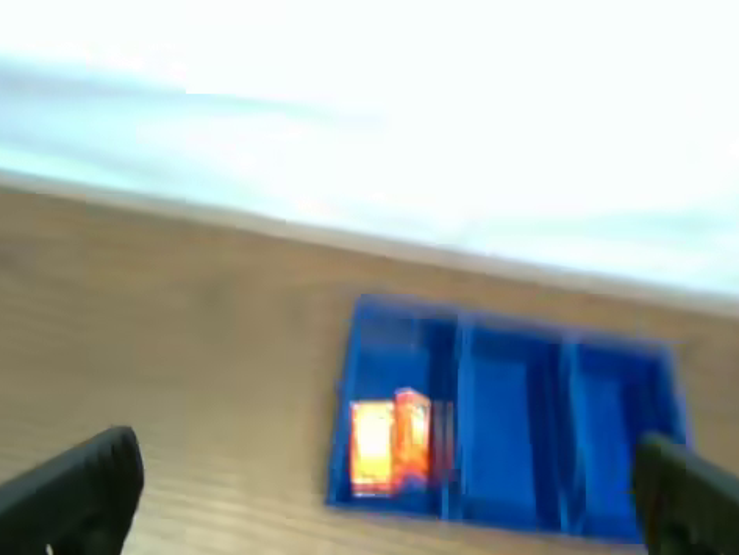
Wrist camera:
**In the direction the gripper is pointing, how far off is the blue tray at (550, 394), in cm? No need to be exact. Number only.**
30

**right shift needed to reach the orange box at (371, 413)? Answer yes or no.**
no

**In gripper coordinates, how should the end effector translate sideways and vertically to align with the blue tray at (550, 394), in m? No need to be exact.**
0.14 to the right, 0.22 down

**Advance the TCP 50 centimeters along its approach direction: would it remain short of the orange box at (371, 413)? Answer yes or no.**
no

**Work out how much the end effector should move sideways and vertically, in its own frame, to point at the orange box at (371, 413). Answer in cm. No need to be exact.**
2 to the left, 23 down

